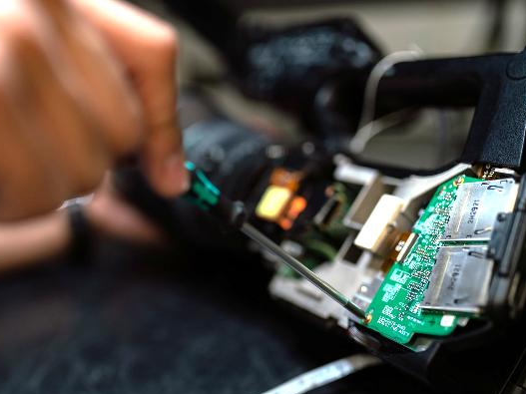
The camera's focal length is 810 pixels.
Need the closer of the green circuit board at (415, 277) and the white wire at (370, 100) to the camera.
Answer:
The green circuit board
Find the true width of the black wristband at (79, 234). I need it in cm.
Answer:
1.3 cm
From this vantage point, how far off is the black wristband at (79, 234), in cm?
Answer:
51.5 cm
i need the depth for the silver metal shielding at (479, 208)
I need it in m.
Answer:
0.307 m
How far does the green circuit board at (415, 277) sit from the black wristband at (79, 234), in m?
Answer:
0.254 m
